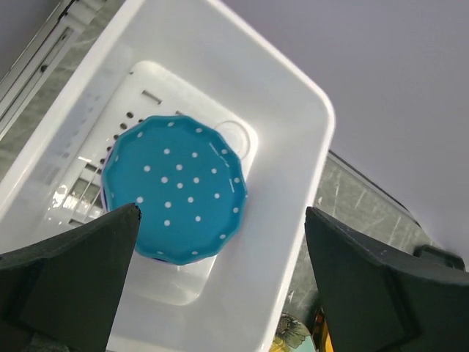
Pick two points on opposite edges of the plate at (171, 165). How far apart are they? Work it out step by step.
True size ≈ 19.4 cm
Opposite edges: (134, 127), (219, 250)
Size in the image = √((219 - 134)² + (250 - 127)²) = 150 px
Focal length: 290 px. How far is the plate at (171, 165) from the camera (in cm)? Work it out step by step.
Distance = focal length · true size / size in the image = 290 · 19.4 / 150 = 37.5 cm
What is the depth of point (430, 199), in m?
0.655
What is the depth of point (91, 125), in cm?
35.9
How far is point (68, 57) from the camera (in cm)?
38.1
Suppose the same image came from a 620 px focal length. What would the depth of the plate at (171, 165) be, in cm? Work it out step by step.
Distance = focal length · true size / size in the image = 620 · 19.4 / 150 = 80.2 cm
